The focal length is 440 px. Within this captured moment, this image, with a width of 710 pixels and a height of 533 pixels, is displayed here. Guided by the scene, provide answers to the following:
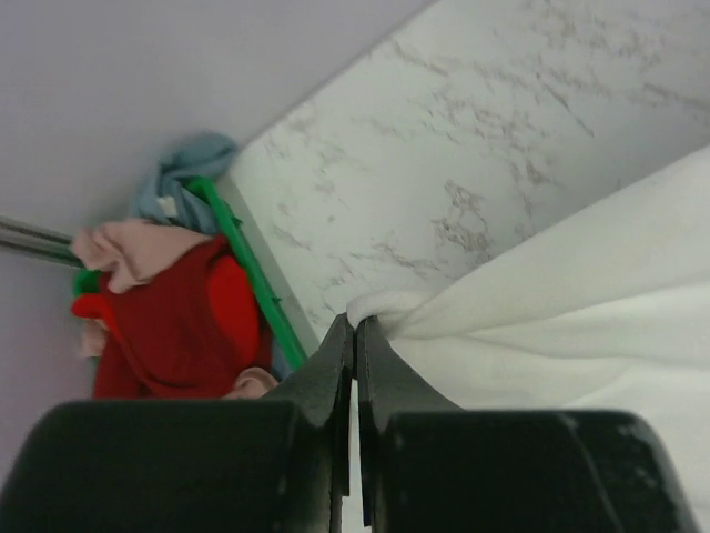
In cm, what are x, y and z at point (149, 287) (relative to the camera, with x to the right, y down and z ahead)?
(-24.1, 2.1, 49.1)

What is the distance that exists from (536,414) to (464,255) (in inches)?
18.36

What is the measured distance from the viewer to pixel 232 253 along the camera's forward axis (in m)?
0.513

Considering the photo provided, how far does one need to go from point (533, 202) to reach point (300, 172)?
294mm

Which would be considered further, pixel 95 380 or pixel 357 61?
pixel 357 61

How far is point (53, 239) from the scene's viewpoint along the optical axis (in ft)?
1.882

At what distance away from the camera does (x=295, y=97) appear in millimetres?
589

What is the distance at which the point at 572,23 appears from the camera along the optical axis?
0.497 metres

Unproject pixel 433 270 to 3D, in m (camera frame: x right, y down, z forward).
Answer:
(0.082, 0.003, 0.497)

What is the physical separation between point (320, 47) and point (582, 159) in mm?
339

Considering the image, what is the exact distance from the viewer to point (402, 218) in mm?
521

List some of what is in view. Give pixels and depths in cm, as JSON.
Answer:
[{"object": "red shirt", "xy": [168, 334], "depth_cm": 47.8}, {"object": "pale blue shirt", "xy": [183, 167], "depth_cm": 55.6}, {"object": "green plastic crate", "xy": [253, 283], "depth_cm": 49.5}, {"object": "pink shirt", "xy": [128, 250], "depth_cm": 51.0}]

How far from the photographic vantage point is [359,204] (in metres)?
0.542

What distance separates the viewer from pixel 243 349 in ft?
1.667

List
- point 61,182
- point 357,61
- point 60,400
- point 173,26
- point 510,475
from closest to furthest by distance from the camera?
point 510,475 → point 173,26 → point 60,400 → point 61,182 → point 357,61

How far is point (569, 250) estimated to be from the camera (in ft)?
0.526

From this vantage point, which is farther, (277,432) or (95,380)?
(95,380)

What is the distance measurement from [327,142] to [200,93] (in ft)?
0.539
